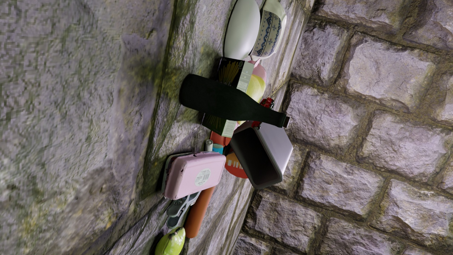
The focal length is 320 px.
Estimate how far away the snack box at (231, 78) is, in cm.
64.8
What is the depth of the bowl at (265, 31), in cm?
79.5
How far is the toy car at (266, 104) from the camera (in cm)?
82.1
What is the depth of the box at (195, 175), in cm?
63.4
